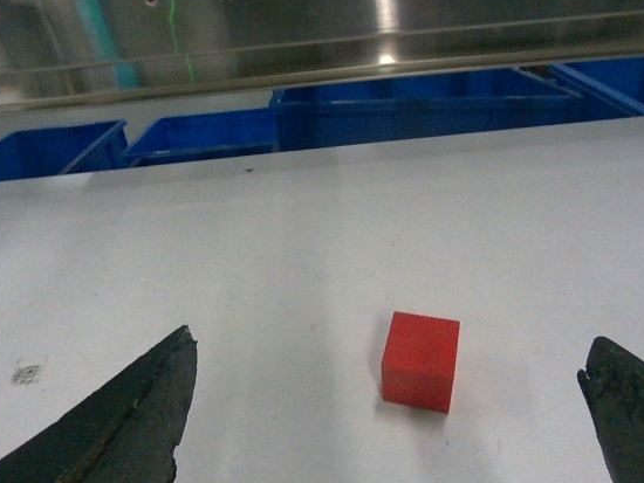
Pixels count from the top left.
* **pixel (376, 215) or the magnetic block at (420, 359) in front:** magnetic block at (420, 359)
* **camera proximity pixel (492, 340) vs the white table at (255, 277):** pixel (492, 340)
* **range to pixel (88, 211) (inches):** 16.8
